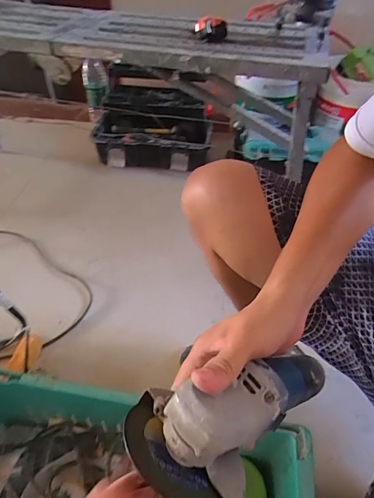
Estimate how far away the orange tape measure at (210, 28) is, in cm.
74.2
